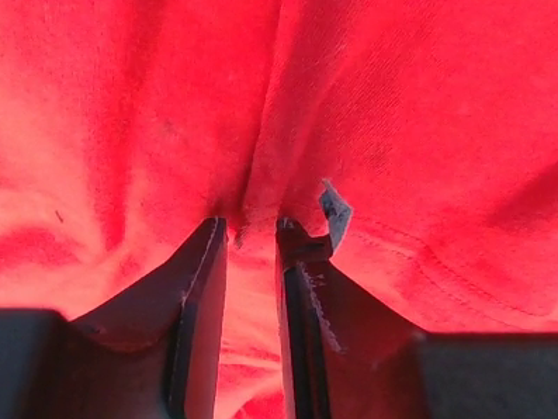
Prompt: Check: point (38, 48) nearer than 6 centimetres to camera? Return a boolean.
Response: False

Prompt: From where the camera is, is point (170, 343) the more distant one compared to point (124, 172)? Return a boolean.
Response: False

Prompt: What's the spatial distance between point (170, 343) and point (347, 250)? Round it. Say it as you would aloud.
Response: Ten centimetres.

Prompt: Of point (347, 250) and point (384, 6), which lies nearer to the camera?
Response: Point (384, 6).

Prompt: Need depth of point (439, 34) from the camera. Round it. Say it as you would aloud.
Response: Eleven centimetres.

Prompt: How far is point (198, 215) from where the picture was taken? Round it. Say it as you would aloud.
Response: Fifteen centimetres.

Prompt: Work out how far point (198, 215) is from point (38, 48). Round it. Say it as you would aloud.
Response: Six centimetres.

